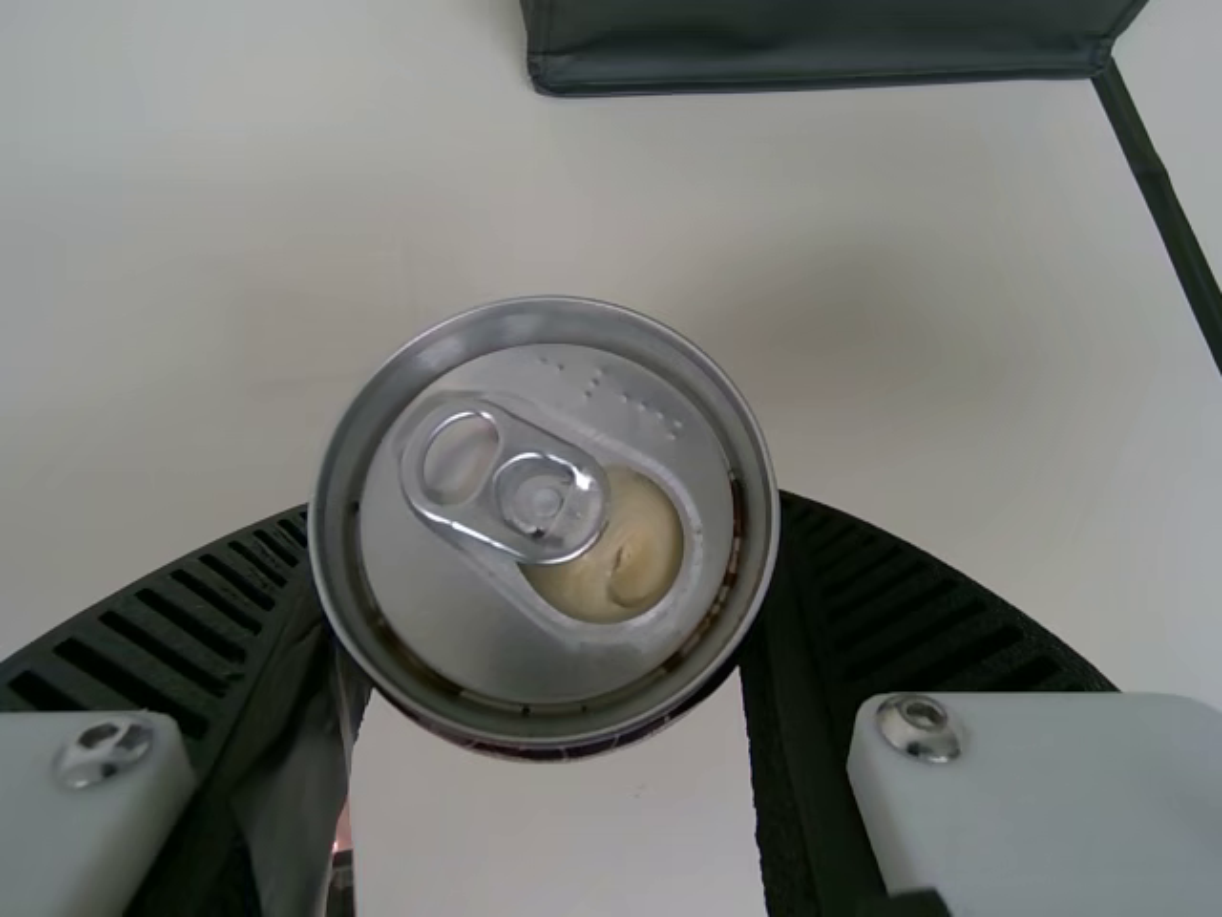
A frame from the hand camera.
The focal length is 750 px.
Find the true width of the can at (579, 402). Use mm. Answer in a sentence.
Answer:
The can at (579, 402) is approximately 63 mm in width.
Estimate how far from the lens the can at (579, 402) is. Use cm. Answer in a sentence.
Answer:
The can at (579, 402) appears at a camera distance of 10.9 cm.
